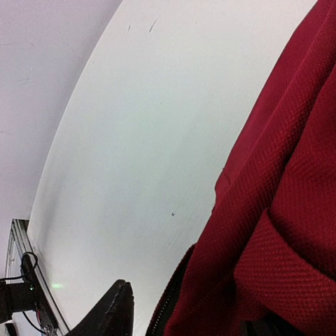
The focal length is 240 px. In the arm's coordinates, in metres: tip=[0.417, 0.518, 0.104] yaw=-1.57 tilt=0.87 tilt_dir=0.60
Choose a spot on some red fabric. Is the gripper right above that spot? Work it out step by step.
Red fabric: pixel (306, 196)
Spot straight below the gripper: (264, 255)
Error right in the picture ≈ 0.047 m
Error up in the picture ≈ 0.037 m
Picture right, in the arm's axes = (cos(yaw), sin(yaw)) = (cos(-1.57), sin(-1.57)) = (0.001, -1.000)
Picture up, in the arm's axes = (-sin(yaw), cos(yaw)) = (1.000, 0.001)
Move = error right * picture right + error up * picture up = 0.047 * (0.001, -1.000) + 0.037 * (1.000, 0.001) = (0.037, -0.047) m
New position = tip + move = (0.417, 0.518) + (0.037, -0.047) = (0.454, 0.471) m
Length of the move = sqrt(0.037^2 + (-0.047)^2) = 0.060 m
Lined up (within 0.02 m)? 0.060 >= 0.02, so no
